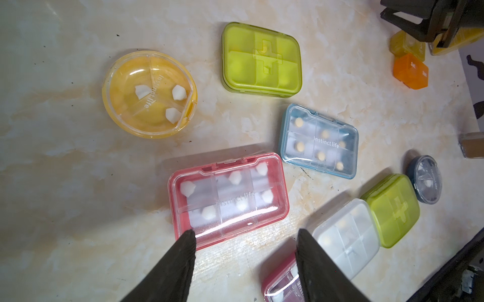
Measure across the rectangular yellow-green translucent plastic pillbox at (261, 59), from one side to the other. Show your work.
Actual span ≈ 7.3 cm
Opposite edges: (258, 94), (265, 29)
Span in the image = √((265 - 258)² + (94 - 29)²) = 65 px
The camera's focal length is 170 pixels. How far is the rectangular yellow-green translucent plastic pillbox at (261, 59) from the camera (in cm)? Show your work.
Distance from the camera = focal length · actual span / span in the image = 170 · 7.3 / 65 = 19.1 cm
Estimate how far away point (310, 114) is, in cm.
20.5
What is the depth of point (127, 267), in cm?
14.4
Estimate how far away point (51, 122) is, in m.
0.14
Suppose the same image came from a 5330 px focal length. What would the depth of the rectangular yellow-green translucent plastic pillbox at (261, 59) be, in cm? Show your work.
Distance from the camera = focal length · actual span / span in the image = 5330 · 7.3 / 65 = 598.6 cm
